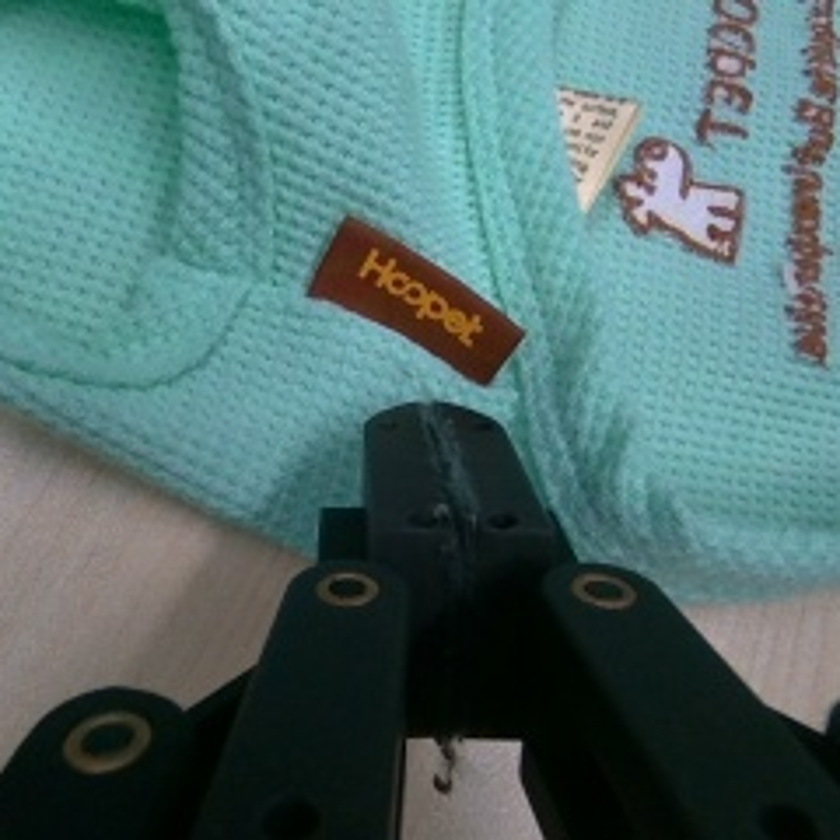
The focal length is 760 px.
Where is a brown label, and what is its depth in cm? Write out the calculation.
Position in the image: (379, 278)
Endpoints: (326, 252), (510, 353)
Apparent size = sqrt((510 - 326)^2 + (353 - 252)^2) = 210 px
True size ≈ 3.3 cm
Distance = focal length * true size / apparent size = 760 * 3.3 / 210 = 11.9 cm
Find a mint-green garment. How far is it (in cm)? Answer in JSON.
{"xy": [43, 183], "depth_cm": 11.6}
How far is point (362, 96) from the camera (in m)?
0.112
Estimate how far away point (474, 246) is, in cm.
12.2
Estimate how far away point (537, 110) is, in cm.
13.0
